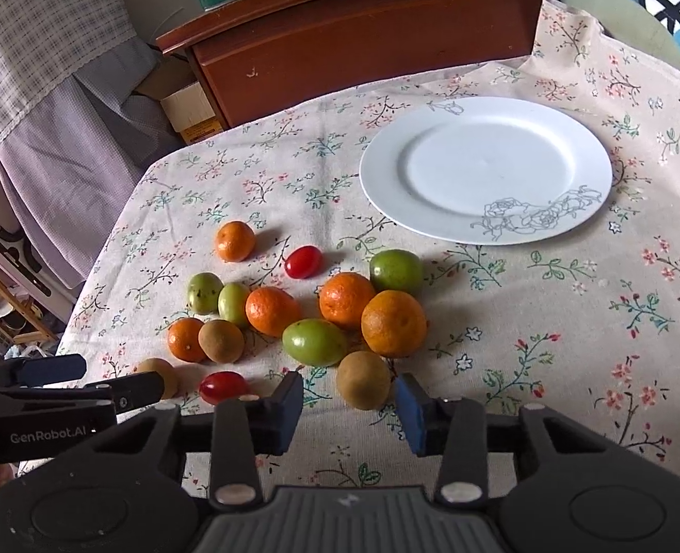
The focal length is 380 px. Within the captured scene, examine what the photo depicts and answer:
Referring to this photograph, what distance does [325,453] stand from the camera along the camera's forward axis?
176 mm

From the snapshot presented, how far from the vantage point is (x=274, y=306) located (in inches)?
8.70

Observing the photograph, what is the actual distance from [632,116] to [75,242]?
857 millimetres

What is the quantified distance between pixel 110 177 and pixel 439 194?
57.3cm

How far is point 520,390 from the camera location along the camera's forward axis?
16.9 cm

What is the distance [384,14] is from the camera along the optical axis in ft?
1.192

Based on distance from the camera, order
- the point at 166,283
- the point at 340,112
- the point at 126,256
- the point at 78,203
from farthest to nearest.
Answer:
the point at 78,203 → the point at 340,112 → the point at 126,256 → the point at 166,283

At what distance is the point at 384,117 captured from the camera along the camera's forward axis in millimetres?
384

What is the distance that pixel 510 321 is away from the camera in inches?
7.79

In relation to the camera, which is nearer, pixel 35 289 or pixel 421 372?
pixel 421 372

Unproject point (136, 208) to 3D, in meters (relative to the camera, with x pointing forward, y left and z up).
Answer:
(0.424, 0.252, 0.086)

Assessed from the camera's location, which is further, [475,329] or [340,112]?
[340,112]

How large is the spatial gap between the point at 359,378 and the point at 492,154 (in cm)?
22.3

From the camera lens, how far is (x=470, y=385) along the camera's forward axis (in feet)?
0.590

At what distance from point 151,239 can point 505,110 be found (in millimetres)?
378

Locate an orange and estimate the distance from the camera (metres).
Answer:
(394, 324), 0.187 metres

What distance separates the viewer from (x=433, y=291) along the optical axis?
0.749 feet

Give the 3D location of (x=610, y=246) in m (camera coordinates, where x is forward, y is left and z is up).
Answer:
(0.205, -0.176, 0.022)
